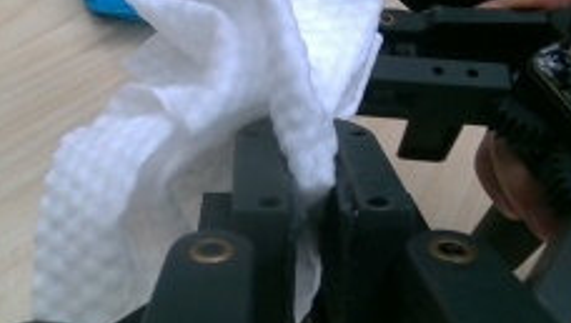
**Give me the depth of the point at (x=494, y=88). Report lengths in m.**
0.161 meters

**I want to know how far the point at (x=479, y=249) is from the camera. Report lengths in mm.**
71 millimeters

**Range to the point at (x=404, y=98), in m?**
0.168 meters

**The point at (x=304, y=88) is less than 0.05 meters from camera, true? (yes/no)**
No

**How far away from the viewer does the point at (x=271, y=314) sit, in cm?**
8.0 centimeters

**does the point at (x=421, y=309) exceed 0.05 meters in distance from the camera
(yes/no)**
Yes

